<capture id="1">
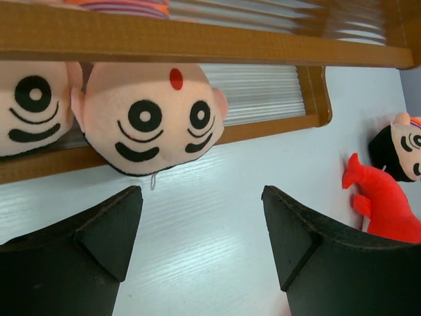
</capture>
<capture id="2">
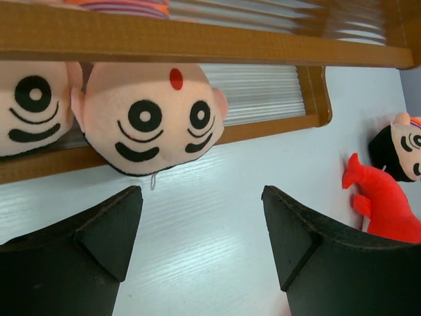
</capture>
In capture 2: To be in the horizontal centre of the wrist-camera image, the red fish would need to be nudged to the left.
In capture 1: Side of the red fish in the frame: right.
